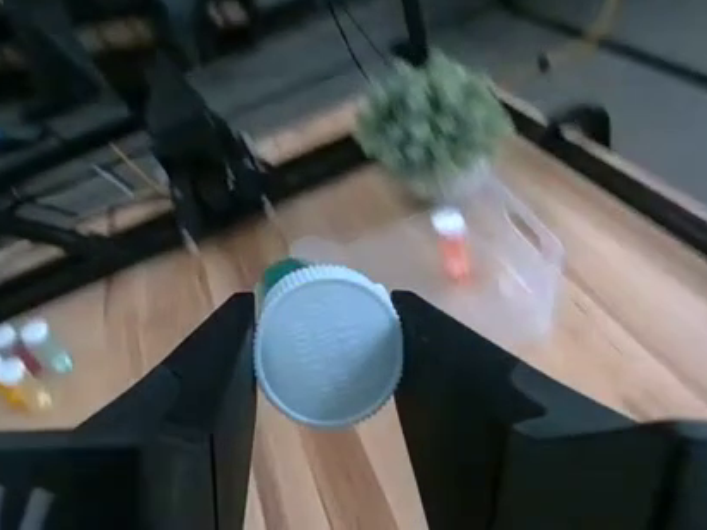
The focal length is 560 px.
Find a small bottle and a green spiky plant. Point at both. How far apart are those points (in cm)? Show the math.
Small bottle: at (36, 341), depth ≈ 56.1 cm
Green spiky plant: at (434, 124), depth ≈ 53.4 cm
Difference across the image ≈ 44.8 cm
Depth difference = 56.1 − 53.4 = 2.7 cm
Total distance = √(difference across the image² + depth difference²) = √(44.8² + 2.7²) = 44.9 cm
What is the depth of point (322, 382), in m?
0.092
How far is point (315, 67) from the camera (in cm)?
312.3
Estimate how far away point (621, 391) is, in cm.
38.9
